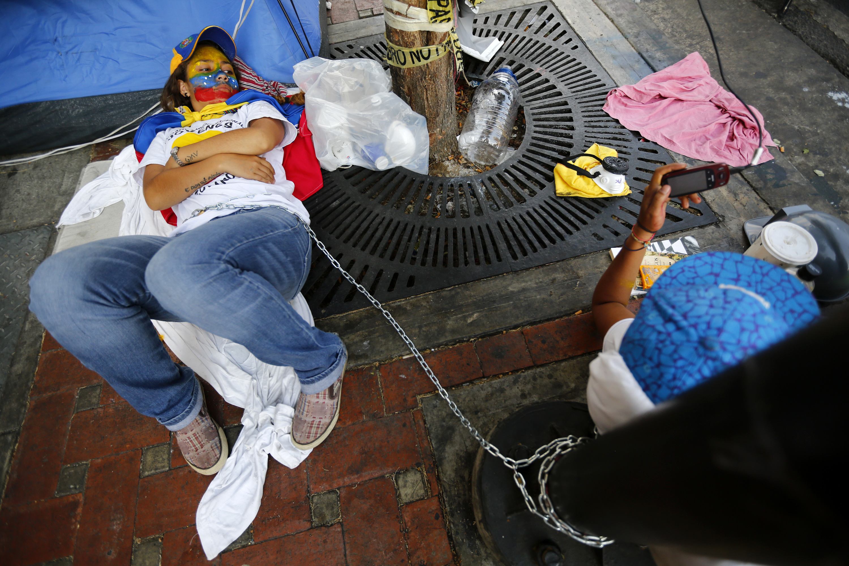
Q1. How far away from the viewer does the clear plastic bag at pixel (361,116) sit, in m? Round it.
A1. The camera is 1.5 m from the clear plastic bag at pixel (361,116).

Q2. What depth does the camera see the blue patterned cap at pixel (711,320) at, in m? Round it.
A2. Its depth is about 0.7 m.

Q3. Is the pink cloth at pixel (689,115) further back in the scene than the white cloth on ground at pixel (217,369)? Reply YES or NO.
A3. YES

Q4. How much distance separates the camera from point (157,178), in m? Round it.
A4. About 1.2 m from the camera.

